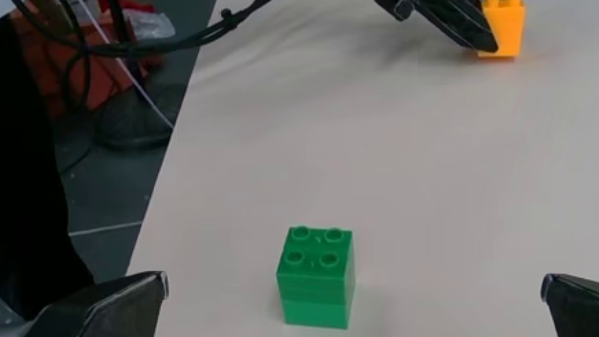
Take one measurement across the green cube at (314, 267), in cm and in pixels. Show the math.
Physical span ≈ 4.6 cm
Edges: (314, 229), (314, 326)
Span in the image = 326 - 229 = 97 px
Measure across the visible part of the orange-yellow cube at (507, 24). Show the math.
Physical span ≈ 2.8 cm
Edges: (488, 23), (523, 26)
Span in the image = √((523 - 488)² + (26 - 23)²) = 35 px
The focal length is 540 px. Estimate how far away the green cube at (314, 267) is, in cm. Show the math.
Distance = focal length · physical span / span in the image = 540 · 4.6 / 97 = 25.6 cm
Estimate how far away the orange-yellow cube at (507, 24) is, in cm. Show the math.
Distance = focal length · physical span / span in the image = 540 · 2.8 / 35 = 43.2 cm
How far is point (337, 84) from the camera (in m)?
0.43
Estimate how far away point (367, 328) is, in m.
0.26
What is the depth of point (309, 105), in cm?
41.5
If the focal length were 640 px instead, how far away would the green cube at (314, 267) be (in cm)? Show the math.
Distance = focal length · physical span / span in the image = 640 · 4.6 / 97 = 30.4 cm
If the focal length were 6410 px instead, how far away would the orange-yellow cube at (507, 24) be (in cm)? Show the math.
Distance = focal length · physical span / span in the image = 6410 · 2.8 / 35 = 512.8 cm
